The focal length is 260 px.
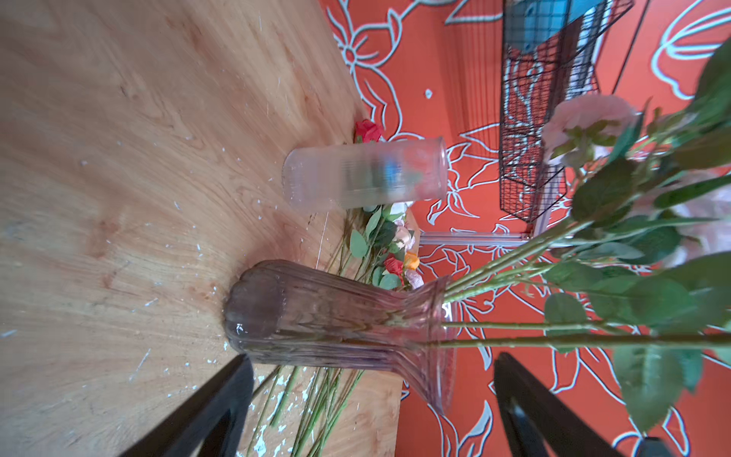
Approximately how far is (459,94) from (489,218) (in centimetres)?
46.2

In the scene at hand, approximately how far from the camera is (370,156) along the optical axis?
301 mm

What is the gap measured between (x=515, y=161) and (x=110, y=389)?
732 mm

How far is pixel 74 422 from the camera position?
16.7 centimetres

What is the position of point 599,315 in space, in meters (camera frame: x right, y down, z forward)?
(0.151, 0.060, 0.170)

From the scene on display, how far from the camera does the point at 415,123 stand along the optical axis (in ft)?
2.003

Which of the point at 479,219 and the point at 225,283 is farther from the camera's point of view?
the point at 479,219

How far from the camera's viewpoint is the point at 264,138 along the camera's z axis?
310mm

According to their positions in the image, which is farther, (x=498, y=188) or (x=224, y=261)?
(x=498, y=188)

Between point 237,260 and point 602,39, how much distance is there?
60.2 centimetres

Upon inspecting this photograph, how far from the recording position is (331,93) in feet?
1.449

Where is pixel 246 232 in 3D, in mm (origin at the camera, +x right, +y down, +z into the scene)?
(-140, 13, 286)

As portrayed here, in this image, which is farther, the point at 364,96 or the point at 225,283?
the point at 364,96

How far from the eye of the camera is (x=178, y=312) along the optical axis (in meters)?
0.222

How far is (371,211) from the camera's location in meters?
0.536

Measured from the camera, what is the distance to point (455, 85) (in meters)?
0.518

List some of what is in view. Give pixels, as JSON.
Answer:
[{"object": "clear fluted glossy tumbler", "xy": [365, 173]}]

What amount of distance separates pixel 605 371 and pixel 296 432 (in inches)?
30.84
